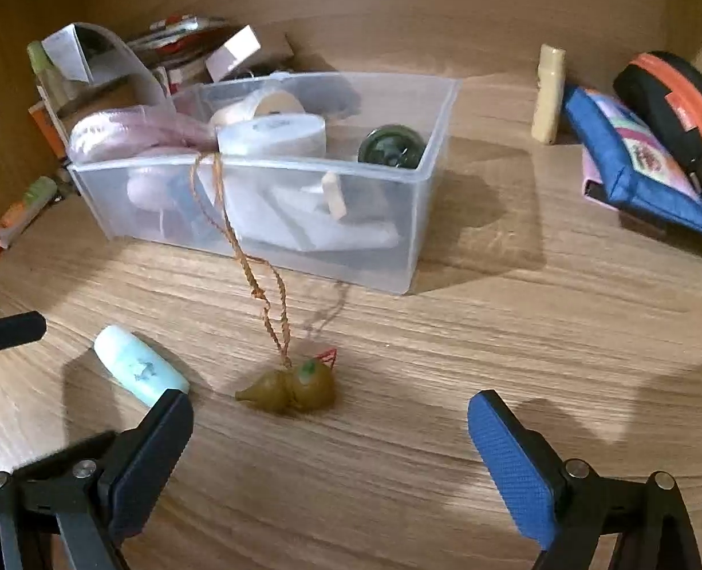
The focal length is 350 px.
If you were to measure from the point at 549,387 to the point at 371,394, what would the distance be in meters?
0.082

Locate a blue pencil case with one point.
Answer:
[638,165]

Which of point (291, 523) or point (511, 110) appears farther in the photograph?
point (511, 110)

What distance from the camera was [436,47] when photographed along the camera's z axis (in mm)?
308

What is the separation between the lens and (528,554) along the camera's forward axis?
9.0 cm

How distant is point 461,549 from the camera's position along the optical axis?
0.317 feet

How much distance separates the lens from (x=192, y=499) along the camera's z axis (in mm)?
115

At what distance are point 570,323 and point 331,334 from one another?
0.126 meters

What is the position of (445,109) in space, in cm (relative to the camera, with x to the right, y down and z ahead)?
(5.3, -9.7, 17.3)

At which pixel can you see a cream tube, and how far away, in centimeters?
[548,93], 26.0 centimeters

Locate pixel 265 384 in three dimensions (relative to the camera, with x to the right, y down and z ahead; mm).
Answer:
(-35, 41, 138)

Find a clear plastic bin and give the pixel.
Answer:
(424, 216)

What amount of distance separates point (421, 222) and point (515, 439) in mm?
110

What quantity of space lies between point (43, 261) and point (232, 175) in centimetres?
26.2

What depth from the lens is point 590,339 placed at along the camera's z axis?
15.2 centimetres

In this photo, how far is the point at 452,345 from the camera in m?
0.159

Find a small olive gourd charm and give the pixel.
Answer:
[290,391]

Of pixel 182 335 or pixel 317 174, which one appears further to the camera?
pixel 182 335

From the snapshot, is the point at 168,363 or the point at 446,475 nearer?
the point at 446,475

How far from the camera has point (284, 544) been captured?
0.337ft

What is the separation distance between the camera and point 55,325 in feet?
0.619
